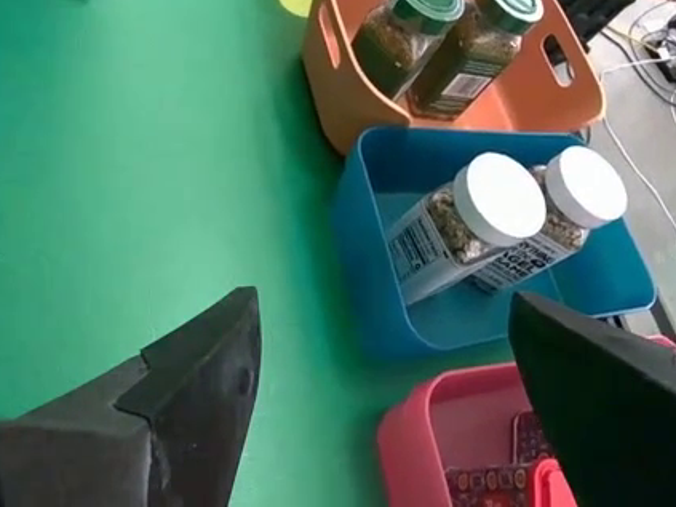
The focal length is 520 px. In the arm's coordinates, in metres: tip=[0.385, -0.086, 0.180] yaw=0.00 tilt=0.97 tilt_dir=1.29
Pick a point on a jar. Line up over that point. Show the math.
Jar: at (481, 211)
Going straight down, the gripper lands at: (225, 440)
Offset right in the image: about 0.084 m
Offset up in the image: about 0.087 m
Image right, in the arm's axes = (cos(yaw), sin(yaw)) = (cos(0.00), sin(0.00)) = (1.000, 0.000)
Image up, in the arm's axes = (-sin(yaw), cos(yaw)) = (0.000, 1.000)
Move = offset right * image right + offset up * image up = 0.084 * (1.000, 0.000) + 0.087 * (0.000, 1.000) = (0.084, 0.087) m
New position = tip + move = (0.385, -0.086) + (0.084, 0.087) = (0.469, 0.001) m
Length of the move = sqrt(0.084^2 + 0.087^2) = 0.121 m
Lined up before moving (within 0.02 m)? 0.121 >= 0.02, so no
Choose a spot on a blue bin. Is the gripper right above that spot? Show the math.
Blue bin: at (406, 160)
Going straight down, the gripper lands at: (225, 440)
Offset right in the image: about 0.084 m
Offset up in the image: about 0.164 m
Image right, in the arm's axes = (cos(yaw), sin(yaw)) = (cos(0.00), sin(0.00)) = (1.000, 0.000)
Image up, in the arm's axes = (-sin(yaw), cos(yaw)) = (0.000, 1.000)
Move = offset right * image right + offset up * image up = 0.084 * (1.000, 0.000) + 0.164 * (0.000, 1.000) = (0.084, 0.164) m
New position = tip + move = (0.385, -0.086) + (0.084, 0.164) = (0.469, 0.078) m
Length of the move = sqrt(0.084^2 + 0.164^2) = 0.184 m
Lined up (within 0.02 m)? 0.184 >= 0.02, so no
